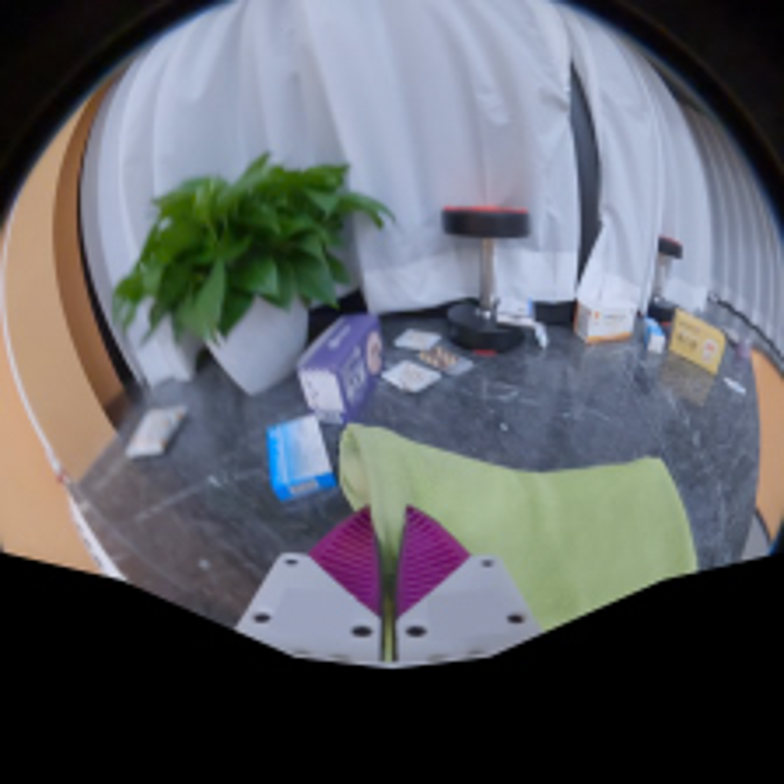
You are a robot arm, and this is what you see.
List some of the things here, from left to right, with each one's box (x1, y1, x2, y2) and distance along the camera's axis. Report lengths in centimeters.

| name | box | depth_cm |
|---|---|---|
| green potted plant | [112, 154, 392, 396] | 34.9 |
| white packet | [126, 406, 186, 458] | 41.4 |
| blue and white box | [266, 416, 336, 500] | 35.9 |
| purple box | [298, 315, 382, 424] | 39.0 |
| white packet | [382, 360, 441, 392] | 50.5 |
| white packet | [396, 329, 441, 350] | 60.4 |
| white and orange box | [574, 301, 637, 343] | 53.1 |

